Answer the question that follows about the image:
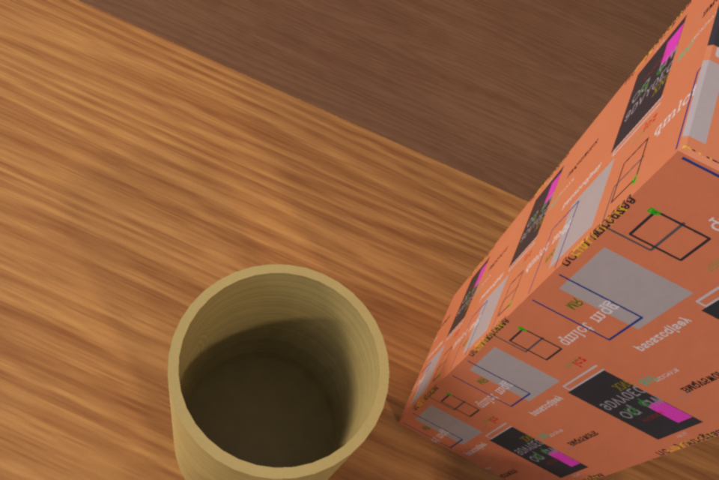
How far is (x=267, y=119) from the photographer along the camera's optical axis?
1.183 ft

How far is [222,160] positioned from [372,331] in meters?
0.155

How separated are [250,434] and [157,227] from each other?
102 mm

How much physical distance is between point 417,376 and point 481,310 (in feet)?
0.269

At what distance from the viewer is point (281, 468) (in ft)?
0.651

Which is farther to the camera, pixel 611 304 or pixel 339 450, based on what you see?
pixel 339 450

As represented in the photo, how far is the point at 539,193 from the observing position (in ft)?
0.810

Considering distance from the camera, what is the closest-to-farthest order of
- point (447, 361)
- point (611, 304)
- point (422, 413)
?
point (611, 304) → point (447, 361) → point (422, 413)

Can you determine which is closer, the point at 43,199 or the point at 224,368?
the point at 224,368

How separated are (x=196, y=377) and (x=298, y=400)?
0.045 metres

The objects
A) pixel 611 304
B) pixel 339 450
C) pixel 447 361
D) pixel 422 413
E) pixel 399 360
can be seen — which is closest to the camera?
pixel 611 304

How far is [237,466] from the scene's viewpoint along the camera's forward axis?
0.196 m

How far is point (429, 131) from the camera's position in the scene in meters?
1.290

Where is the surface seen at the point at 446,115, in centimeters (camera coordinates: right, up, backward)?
(15.9, 22.7, -131.5)

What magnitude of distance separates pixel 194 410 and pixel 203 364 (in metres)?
0.027

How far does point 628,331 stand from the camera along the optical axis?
17.8cm

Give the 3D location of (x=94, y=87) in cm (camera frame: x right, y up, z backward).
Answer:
(-12.9, 7.4, -34.9)

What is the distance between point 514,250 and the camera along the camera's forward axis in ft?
0.782

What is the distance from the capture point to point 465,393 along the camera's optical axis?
249mm

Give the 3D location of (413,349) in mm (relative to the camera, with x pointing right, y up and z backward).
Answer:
(24, -49, -319)

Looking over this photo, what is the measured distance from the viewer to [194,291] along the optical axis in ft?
1.019

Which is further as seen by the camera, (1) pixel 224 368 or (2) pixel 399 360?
(2) pixel 399 360

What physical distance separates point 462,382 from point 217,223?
0.142 m
